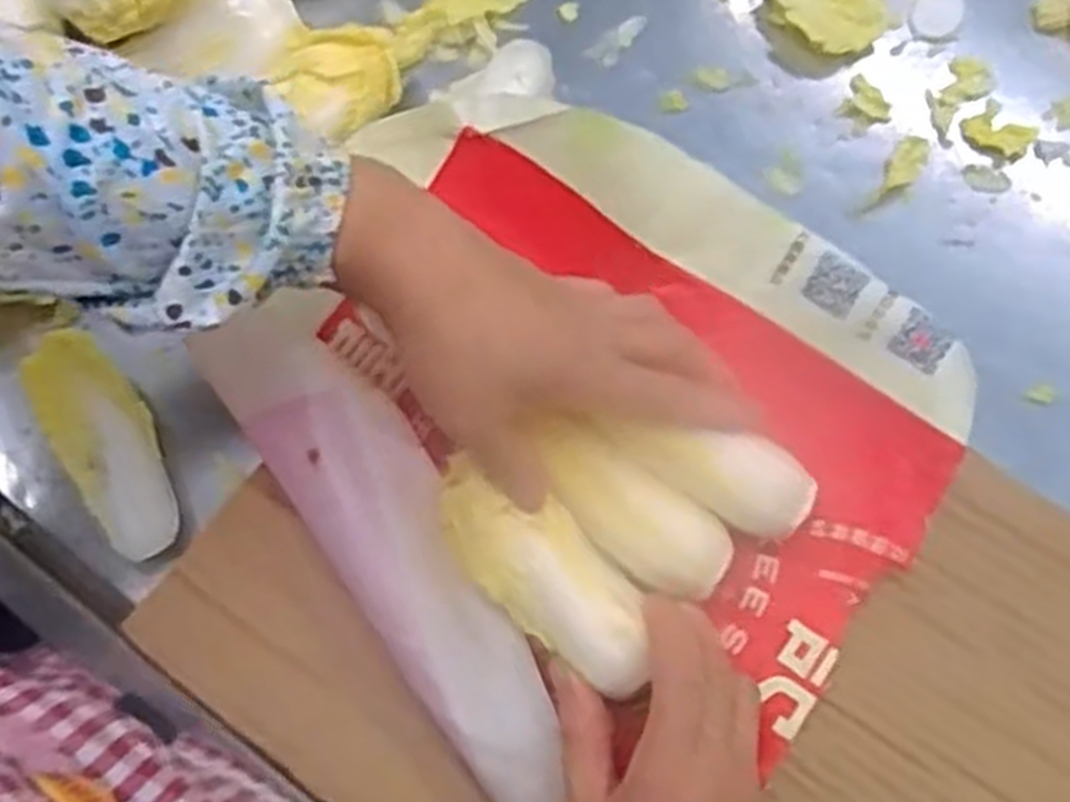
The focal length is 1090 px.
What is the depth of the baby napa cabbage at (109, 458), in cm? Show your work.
Edges: (40, 334), (173, 547)
Real size ≈ 11.0 cm
Size in pixels = √((173 - 40)² + (547 - 334)²) = 251 px
Depth = focal length × real size / size in pixels = 1090 × 11.0 / 251 = 47.8 cm
